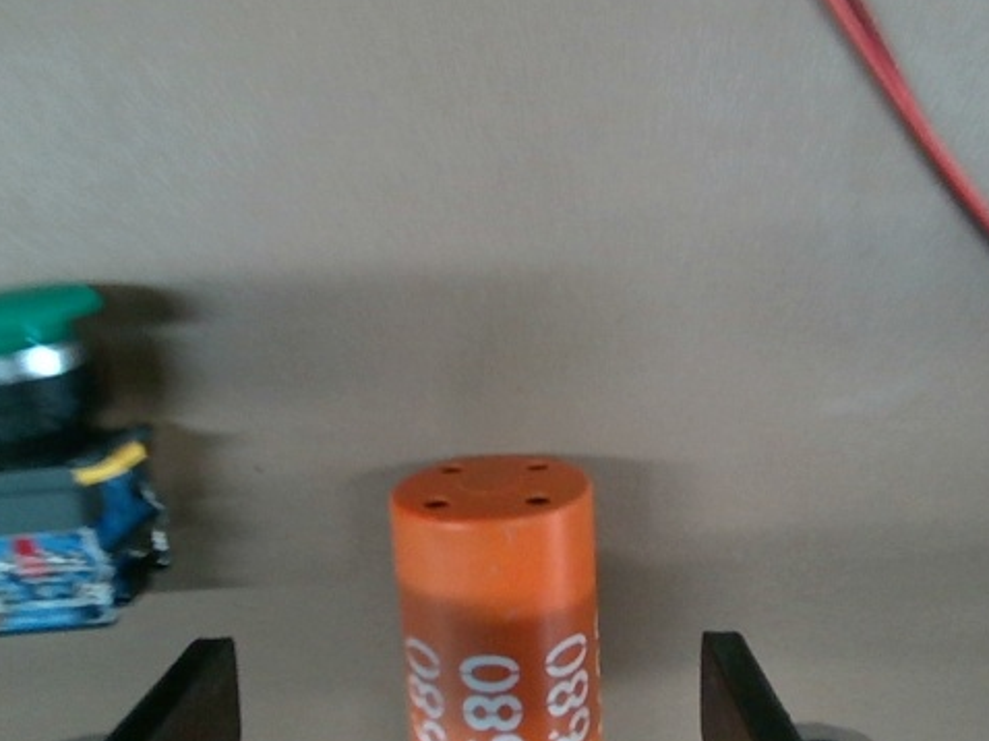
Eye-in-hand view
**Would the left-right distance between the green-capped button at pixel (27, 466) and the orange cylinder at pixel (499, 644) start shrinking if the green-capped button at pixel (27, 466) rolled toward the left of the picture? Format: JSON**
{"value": "no"}

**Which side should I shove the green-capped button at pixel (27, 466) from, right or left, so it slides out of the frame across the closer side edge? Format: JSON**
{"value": "right"}

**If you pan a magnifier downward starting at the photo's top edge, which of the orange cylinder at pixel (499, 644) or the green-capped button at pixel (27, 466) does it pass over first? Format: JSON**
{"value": "the green-capped button"}

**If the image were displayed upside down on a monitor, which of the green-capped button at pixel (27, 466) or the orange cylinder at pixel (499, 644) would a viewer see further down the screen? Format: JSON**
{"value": "the green-capped button"}

